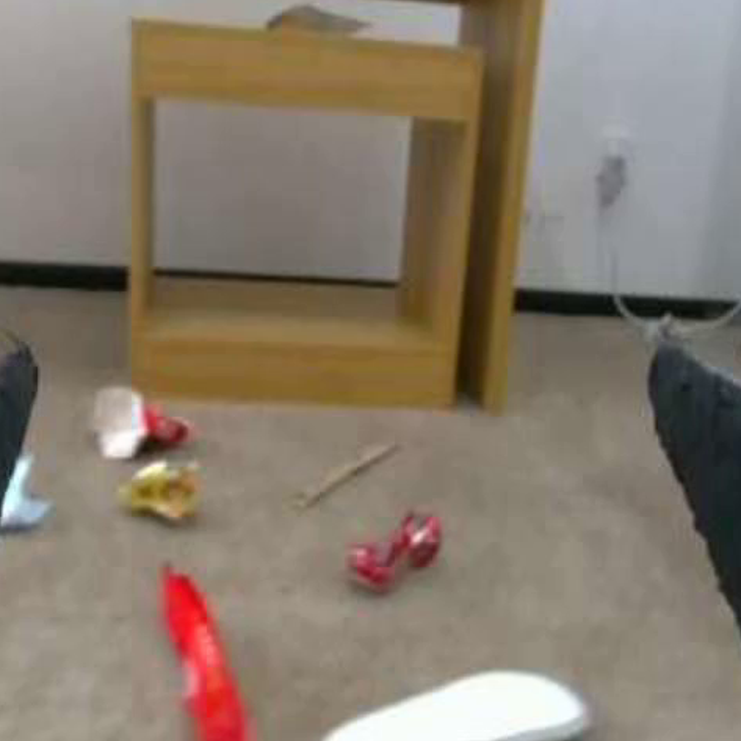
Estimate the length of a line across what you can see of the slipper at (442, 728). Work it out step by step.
Physical size ≈ 24.2 cm
Edges: (324, 738), (588, 716)
Apparent size = √((588 - 324)² + (738 - 716)²) = 265 px
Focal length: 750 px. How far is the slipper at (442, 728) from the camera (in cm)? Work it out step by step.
Depth = focal length × physical size / apparent size = 750 × 24.2 / 265 = 68.5 cm
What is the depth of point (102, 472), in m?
1.078
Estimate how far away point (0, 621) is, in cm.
78.5
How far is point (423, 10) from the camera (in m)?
1.825
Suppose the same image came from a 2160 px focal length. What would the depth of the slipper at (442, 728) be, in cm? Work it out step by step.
Depth = focal length × physical size / apparent size = 2160 × 24.2 / 265 = 197.3 cm
